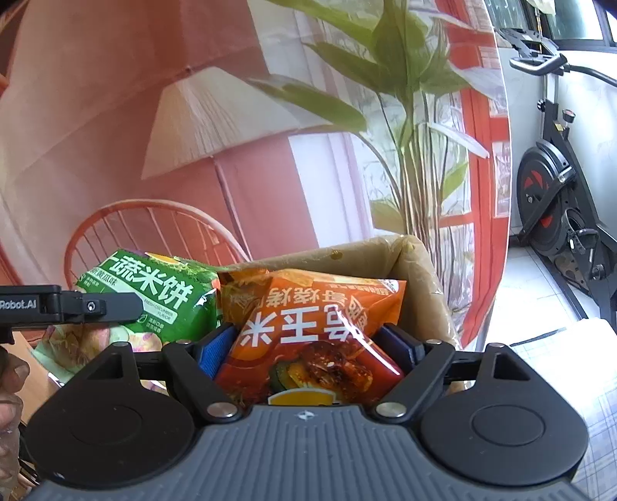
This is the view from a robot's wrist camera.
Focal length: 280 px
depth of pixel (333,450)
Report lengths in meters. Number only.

0.044

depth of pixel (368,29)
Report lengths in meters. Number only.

0.305

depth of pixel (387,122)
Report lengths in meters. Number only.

0.375

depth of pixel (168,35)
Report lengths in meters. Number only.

0.277

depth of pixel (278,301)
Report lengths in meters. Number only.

0.121

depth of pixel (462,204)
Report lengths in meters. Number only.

0.438

